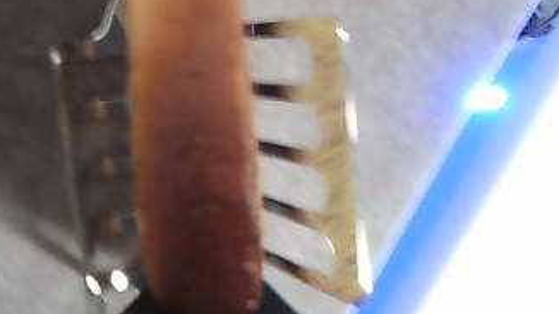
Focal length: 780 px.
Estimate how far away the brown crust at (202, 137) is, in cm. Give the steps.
Physical span ≈ 1.6 cm
Edges: (133, 141), (255, 134)
Span in pixels = √((255 − 133)² + (141 − 134)²) = 122 px
Depth = focal length × physical span ÷ span in pixels = 780 × 1.6 ÷ 122 = 10.2 cm
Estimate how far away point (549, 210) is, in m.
0.305
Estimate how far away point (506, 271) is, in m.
0.303
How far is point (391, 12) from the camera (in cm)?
27.5
